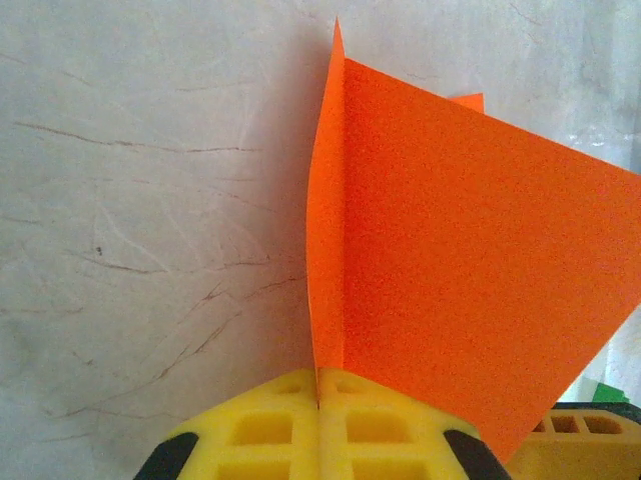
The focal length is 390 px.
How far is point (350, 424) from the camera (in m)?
0.07
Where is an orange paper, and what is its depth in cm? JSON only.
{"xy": [475, 244], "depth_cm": 10.4}
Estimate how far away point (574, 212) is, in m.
0.10
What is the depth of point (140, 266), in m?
0.08
